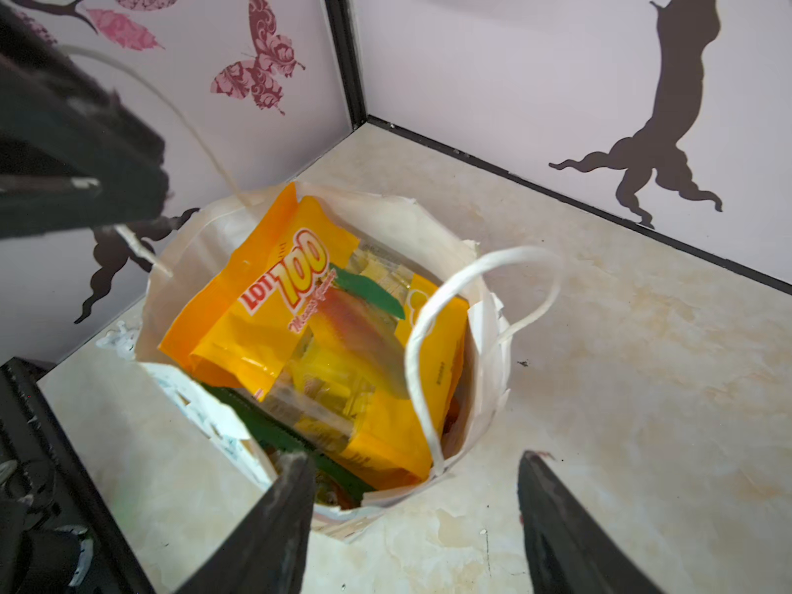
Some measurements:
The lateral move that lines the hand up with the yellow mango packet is 0.063 metres to the left.
